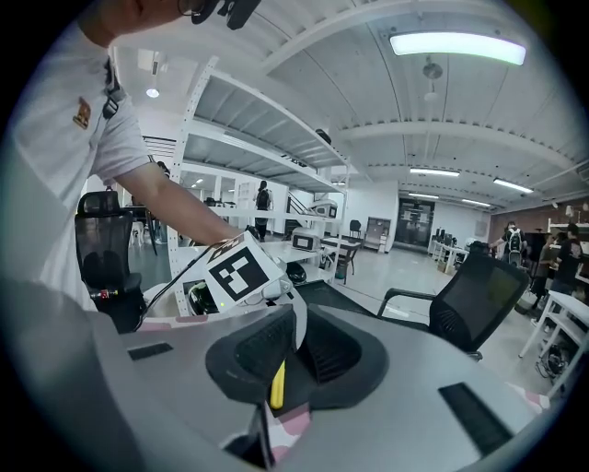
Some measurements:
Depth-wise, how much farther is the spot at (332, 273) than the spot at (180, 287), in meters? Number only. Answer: 1.60
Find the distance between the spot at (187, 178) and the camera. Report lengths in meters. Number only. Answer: 5.61
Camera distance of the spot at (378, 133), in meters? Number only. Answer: 1.96
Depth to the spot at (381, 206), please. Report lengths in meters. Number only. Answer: 4.75
